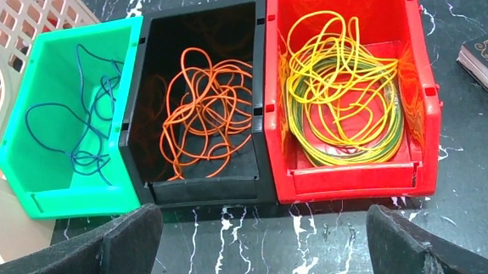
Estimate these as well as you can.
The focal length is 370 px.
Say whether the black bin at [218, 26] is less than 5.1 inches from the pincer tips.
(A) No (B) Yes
A
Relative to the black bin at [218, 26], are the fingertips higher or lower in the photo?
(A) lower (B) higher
A
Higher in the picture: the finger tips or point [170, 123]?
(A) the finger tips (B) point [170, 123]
B
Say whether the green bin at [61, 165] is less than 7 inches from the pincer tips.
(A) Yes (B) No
B
